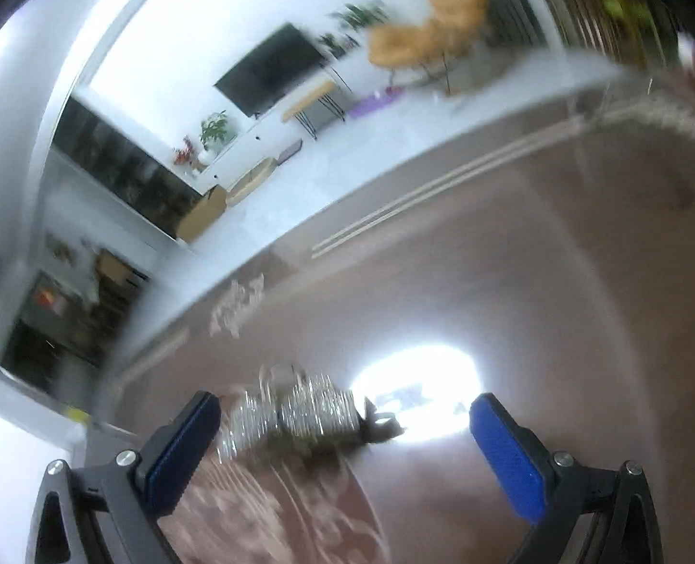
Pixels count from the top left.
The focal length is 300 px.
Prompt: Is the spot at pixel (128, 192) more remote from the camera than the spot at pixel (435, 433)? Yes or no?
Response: Yes.

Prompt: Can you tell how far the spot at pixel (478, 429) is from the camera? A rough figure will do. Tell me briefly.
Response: Around 10 cm.

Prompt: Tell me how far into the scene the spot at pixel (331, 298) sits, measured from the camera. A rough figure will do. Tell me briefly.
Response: Somewhere near 28 cm.

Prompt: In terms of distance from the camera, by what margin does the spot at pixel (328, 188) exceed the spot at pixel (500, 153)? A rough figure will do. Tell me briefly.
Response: Around 142 cm deeper.

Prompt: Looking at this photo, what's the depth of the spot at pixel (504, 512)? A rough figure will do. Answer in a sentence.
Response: I'd say 10 cm.

